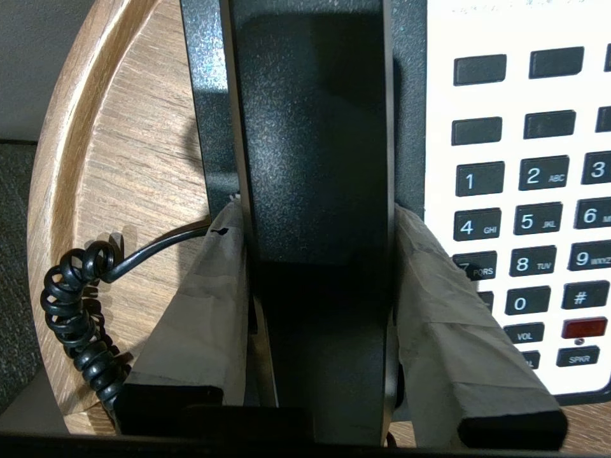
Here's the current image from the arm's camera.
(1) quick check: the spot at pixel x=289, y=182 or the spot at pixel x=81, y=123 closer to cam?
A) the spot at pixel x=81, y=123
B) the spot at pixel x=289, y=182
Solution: B
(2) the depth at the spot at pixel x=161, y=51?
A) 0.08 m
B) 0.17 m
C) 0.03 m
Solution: B
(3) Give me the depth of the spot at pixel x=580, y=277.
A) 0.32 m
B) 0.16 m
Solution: B
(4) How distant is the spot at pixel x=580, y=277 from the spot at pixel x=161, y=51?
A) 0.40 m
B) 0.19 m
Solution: B
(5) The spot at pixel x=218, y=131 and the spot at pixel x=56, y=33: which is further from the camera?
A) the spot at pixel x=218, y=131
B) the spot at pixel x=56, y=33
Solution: B
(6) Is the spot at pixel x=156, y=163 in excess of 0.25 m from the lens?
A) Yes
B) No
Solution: B
